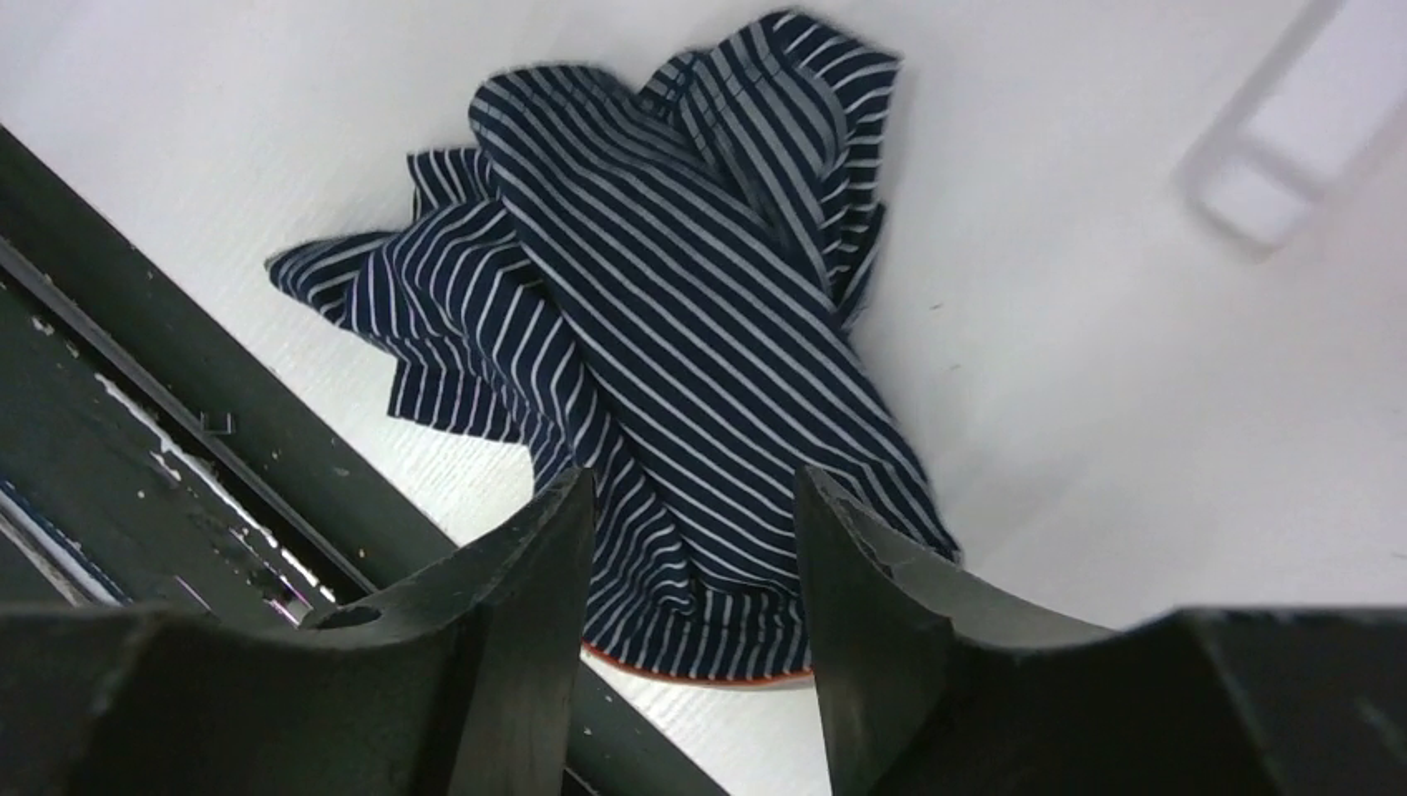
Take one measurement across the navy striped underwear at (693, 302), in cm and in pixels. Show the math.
True size ≈ 16.1 cm
Endpoints: (504, 73), (847, 487)
Size in pixels = √((847 - 504)² + (487 - 73)²) = 538 px
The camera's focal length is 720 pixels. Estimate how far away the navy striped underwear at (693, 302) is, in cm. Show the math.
Distance from the camera = focal length · true size / size in pixels = 720 · 16.1 / 538 = 21.5 cm
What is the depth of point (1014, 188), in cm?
22.8
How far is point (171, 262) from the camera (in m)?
0.267
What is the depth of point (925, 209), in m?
0.232
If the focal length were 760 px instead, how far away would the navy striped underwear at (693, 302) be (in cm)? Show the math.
Distance from the camera = focal length · true size / size in pixels = 760 · 16.1 / 538 = 22.7 cm
